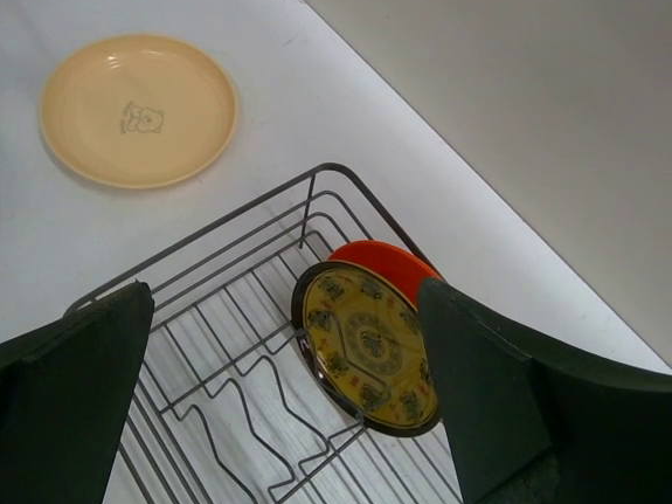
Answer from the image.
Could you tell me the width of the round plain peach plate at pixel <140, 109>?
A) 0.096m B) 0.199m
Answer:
B)
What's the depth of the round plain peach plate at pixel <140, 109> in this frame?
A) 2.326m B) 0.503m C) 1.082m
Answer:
B)
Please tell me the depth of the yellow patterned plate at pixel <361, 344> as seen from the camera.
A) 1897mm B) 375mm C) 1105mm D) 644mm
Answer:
B)
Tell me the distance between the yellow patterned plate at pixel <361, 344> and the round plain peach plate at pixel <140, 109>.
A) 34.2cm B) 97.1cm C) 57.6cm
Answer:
A)
